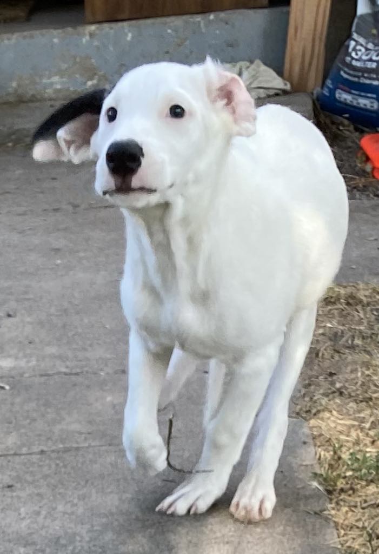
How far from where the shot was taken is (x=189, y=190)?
6.90 feet

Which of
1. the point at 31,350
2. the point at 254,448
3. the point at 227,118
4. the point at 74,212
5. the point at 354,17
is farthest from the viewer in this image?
the point at 354,17

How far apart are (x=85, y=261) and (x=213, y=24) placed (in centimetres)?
271

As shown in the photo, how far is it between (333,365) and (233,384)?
110cm

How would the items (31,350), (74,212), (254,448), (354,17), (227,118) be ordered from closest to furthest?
(227,118) → (254,448) → (31,350) → (74,212) → (354,17)

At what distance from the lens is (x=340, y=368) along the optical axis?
3.39 meters

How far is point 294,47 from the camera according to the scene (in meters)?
6.03

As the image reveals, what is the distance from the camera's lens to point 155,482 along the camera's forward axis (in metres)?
2.75

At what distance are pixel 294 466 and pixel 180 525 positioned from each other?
18.2 inches

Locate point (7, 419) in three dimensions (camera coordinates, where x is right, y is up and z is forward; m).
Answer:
(-0.64, -0.50, 3.08)

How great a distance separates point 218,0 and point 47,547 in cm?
478

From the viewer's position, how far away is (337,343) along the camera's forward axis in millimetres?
3566

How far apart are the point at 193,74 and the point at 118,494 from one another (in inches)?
51.7

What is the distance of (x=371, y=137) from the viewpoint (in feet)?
17.6

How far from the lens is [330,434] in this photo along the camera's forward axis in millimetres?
2990

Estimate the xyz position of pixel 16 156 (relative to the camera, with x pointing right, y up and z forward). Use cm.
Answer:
(-112, 78, 563)

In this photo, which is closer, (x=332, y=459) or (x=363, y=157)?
(x=332, y=459)

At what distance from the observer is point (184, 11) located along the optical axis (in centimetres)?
639

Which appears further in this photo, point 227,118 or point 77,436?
point 77,436

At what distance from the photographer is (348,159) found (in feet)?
18.1

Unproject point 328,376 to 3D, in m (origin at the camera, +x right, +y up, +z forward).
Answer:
(0.53, -0.38, 3.35)

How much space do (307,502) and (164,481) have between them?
452 mm

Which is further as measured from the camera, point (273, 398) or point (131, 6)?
point (131, 6)
